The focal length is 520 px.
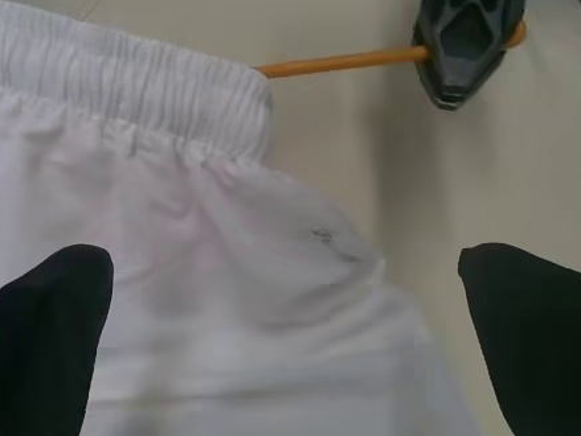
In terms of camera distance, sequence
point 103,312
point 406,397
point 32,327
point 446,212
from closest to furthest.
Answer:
1. point 32,327
2. point 103,312
3. point 406,397
4. point 446,212

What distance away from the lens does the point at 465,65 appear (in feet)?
0.466

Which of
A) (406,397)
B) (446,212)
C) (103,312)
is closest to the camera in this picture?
(103,312)

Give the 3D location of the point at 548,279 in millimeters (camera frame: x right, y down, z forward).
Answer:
(39, 9, 82)

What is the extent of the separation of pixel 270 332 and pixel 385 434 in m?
0.058

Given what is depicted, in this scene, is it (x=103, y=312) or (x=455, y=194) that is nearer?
(x=103, y=312)

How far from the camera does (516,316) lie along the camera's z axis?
0.083 m

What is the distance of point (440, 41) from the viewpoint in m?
0.144

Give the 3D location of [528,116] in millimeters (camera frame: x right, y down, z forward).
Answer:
(134, -57, 307)

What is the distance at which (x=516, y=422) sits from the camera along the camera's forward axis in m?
0.084

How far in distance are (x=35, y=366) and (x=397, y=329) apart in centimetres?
16.3

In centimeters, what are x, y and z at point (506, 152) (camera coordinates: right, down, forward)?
(11.4, -3.5, 28.8)

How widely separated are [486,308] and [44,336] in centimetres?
7.1

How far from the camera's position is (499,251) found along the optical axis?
9.6 centimetres

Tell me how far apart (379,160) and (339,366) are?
0.134 m

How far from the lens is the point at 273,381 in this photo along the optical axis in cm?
19.8

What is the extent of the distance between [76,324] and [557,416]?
71 mm

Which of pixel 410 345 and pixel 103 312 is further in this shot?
pixel 410 345

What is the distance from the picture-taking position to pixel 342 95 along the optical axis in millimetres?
351

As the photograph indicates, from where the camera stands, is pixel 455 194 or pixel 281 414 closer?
pixel 281 414

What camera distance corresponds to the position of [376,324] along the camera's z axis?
0.209 m

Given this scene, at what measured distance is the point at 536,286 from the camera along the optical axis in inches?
3.22
